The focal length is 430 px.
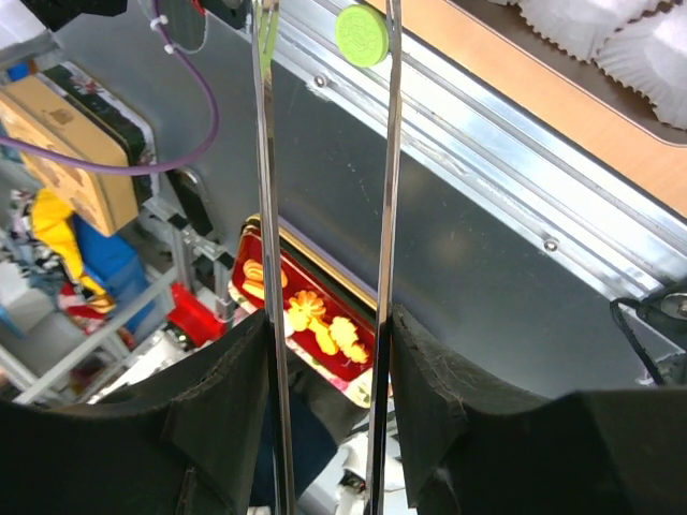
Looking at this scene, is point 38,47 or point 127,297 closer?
point 38,47

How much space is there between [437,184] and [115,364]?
233.5 centimetres

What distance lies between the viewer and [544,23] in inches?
8.59

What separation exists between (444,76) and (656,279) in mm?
218

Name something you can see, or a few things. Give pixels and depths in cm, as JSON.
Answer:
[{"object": "green cookie", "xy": [362, 34], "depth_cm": 31.3}]

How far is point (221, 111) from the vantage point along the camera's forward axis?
0.485 m

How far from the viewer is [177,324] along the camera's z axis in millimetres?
970

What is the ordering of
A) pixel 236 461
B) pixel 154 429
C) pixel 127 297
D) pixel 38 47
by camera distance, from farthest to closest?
pixel 127 297 > pixel 38 47 > pixel 236 461 > pixel 154 429

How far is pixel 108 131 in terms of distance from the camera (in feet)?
1.886

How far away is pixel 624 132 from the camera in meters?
0.258

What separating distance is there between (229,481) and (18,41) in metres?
0.367

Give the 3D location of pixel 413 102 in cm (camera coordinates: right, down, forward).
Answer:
(5.4, -12.5, 33.4)

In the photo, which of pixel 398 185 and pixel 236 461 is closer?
pixel 236 461

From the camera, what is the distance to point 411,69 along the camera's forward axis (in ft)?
1.037

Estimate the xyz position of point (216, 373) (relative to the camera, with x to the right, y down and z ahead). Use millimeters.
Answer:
(-27, 23, 88)

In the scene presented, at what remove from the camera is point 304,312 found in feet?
1.888

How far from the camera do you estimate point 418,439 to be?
0.296 ft

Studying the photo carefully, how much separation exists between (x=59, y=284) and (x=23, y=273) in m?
0.212
